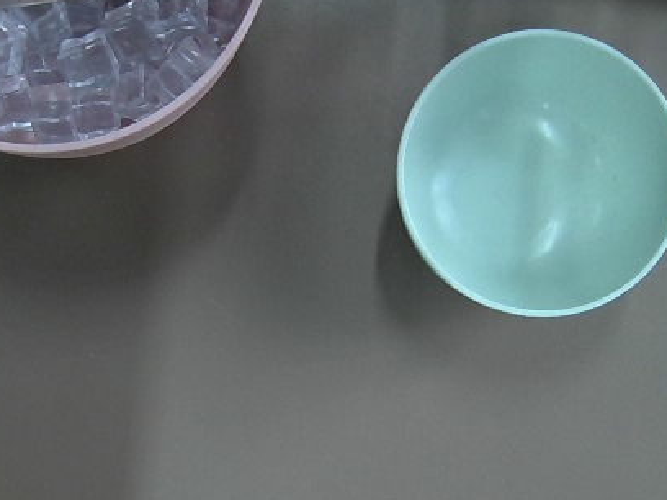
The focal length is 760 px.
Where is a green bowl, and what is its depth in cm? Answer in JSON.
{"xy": [543, 159], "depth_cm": 40.3}
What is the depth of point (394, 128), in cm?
41.3
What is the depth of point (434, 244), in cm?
38.6
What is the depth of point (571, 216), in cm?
40.0
